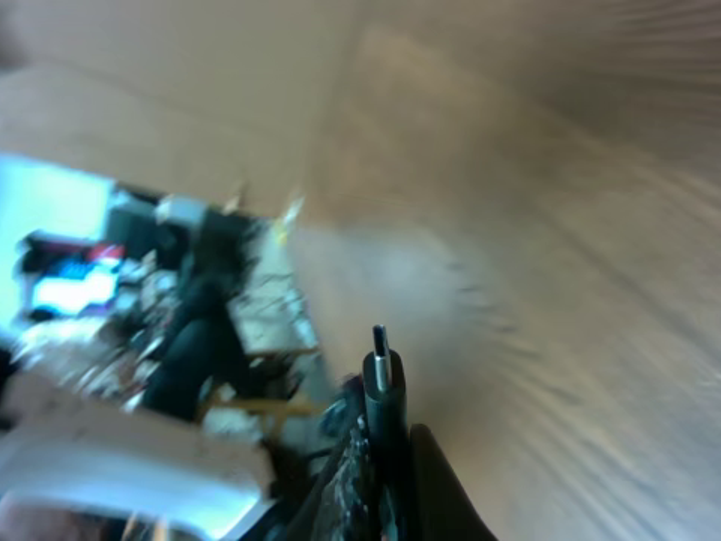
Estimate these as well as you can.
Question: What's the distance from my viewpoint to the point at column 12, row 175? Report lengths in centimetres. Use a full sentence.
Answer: The point at column 12, row 175 sits 334.1 centimetres from the camera.

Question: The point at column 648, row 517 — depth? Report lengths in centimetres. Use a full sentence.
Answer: The point at column 648, row 517 has a depth from the camera of 27.5 centimetres.

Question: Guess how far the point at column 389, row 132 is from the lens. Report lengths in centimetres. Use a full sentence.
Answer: The point at column 389, row 132 has a depth from the camera of 63.2 centimetres.

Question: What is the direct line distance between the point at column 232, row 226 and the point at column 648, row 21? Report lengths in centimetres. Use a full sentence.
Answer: The 3D distance between the point at column 232, row 226 and the point at column 648, row 21 comes to 337.2 centimetres.

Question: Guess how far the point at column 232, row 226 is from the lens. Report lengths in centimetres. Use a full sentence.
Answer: The camera is separated from the point at column 232, row 226 by 351.1 centimetres.

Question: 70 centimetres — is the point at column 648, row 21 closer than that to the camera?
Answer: Yes

